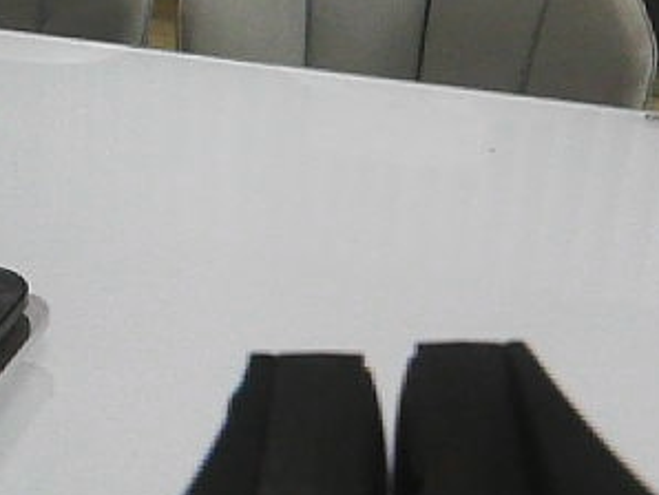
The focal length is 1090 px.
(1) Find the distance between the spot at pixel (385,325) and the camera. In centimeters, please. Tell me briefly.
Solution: The camera is separated from the spot at pixel (385,325) by 53.6 centimeters.
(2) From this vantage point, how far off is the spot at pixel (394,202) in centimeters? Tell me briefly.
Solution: The estimated depth of the spot at pixel (394,202) from the camera is 66.7 centimeters.
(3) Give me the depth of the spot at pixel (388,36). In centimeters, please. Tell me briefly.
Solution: The z-distance from the camera to the spot at pixel (388,36) is 116.8 centimeters.
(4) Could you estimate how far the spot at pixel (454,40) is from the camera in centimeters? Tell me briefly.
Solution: From the lens, the spot at pixel (454,40) is about 115.4 centimeters away.
